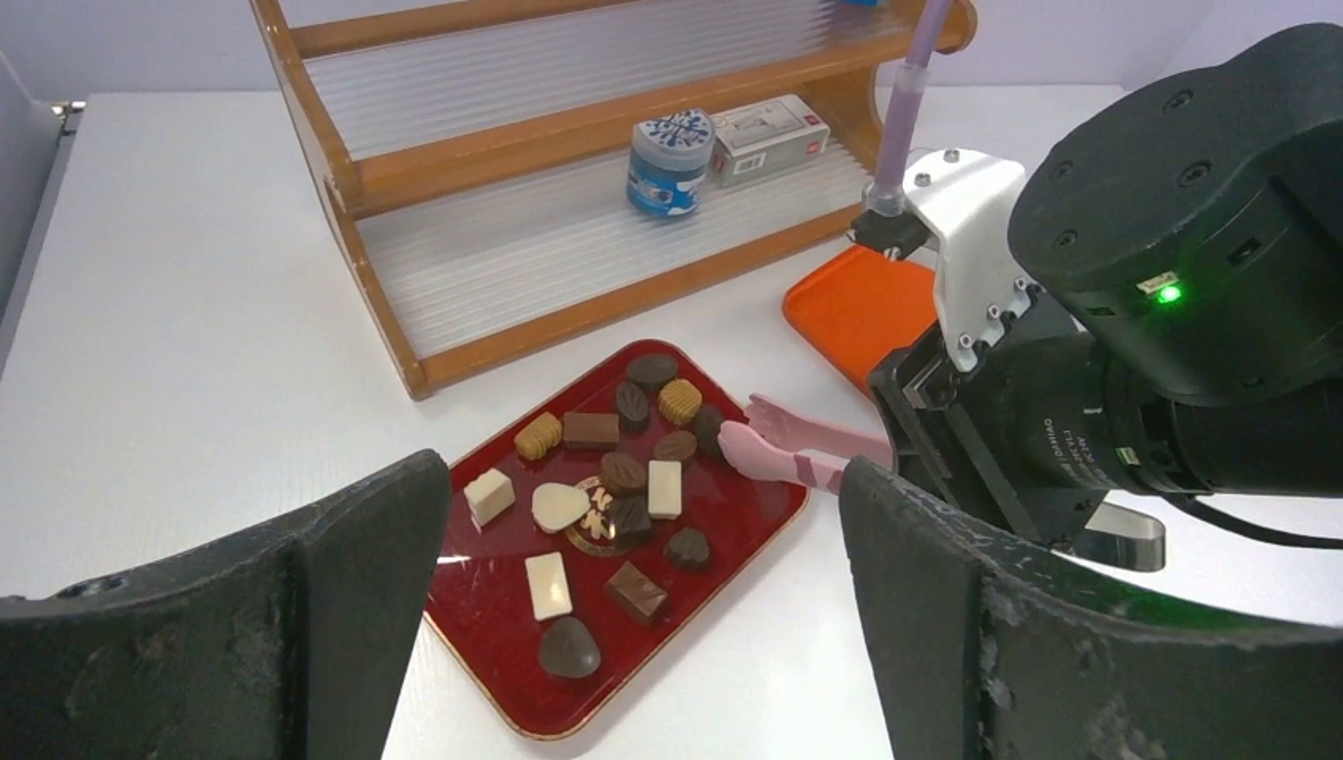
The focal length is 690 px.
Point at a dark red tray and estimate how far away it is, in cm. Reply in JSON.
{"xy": [738, 507], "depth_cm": 45.3}
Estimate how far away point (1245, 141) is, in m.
0.13
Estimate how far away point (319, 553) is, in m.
0.09
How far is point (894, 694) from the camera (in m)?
0.11
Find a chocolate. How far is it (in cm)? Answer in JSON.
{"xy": [631, 589], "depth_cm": 40.0}
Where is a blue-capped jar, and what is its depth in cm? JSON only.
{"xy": [673, 138], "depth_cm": 52.1}
